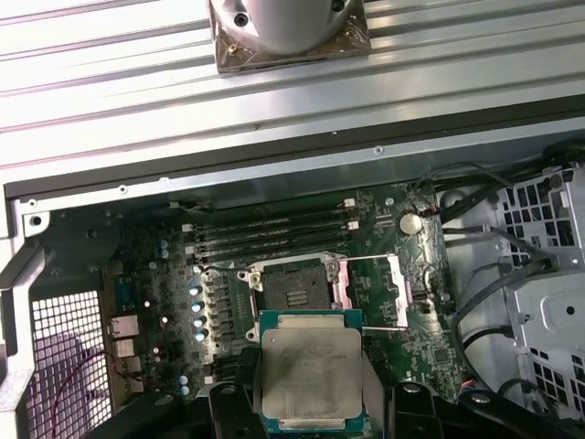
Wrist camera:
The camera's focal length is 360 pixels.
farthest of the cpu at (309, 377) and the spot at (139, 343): The spot at (139, 343)
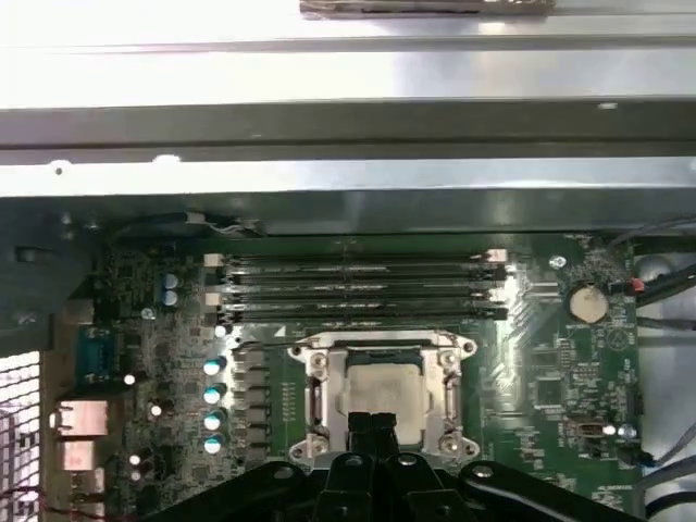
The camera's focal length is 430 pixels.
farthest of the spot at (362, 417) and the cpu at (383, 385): The cpu at (383, 385)
